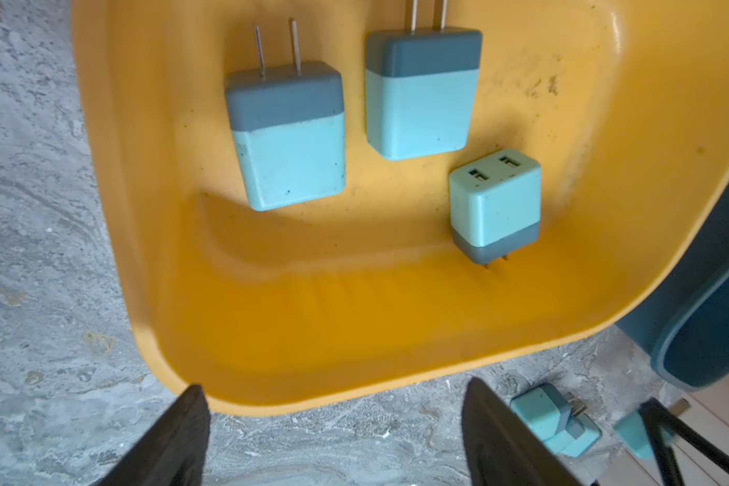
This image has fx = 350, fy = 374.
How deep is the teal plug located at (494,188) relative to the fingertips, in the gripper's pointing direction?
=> 3.6 inches.
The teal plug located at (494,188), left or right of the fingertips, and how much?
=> 3.0 inches right.
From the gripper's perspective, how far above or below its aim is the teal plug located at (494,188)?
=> 0.6 inches up.
